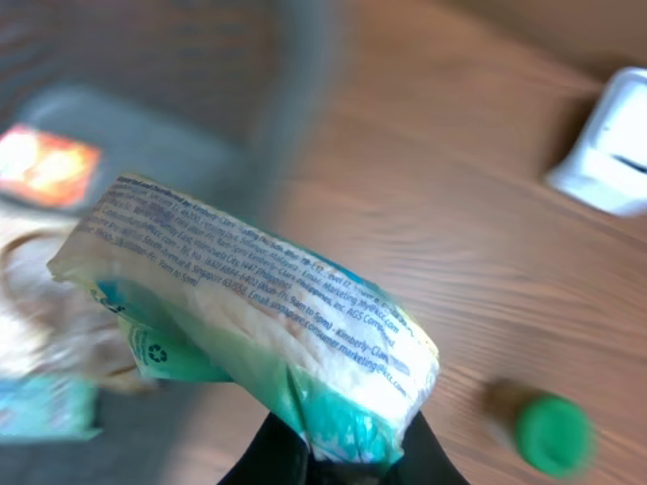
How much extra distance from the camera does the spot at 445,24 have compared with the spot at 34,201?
~0.117 m
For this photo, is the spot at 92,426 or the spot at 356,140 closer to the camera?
the spot at 92,426
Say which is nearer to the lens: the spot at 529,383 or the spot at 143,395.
the spot at 143,395
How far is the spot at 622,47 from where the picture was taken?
~0.457 m
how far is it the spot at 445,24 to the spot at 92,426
~0.543 m
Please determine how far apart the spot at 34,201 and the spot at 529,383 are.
~0.503 m
